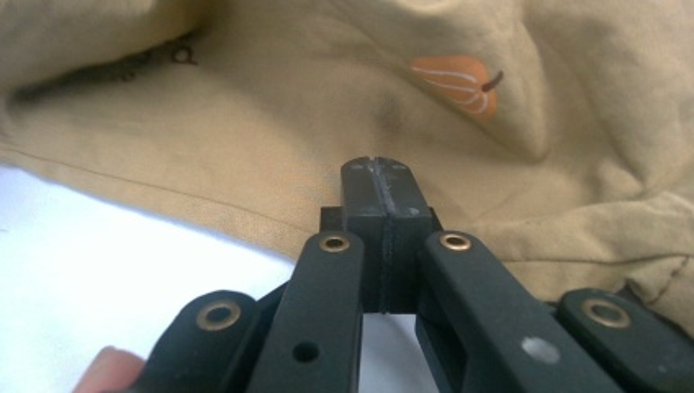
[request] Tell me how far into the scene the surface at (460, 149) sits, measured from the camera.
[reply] 5.2 inches
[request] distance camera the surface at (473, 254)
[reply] 2.8 inches
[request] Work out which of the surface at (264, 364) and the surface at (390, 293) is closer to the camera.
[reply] the surface at (264, 364)
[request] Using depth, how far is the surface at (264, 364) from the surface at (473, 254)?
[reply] 1.7 inches
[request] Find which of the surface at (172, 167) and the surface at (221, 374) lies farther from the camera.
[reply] the surface at (172, 167)
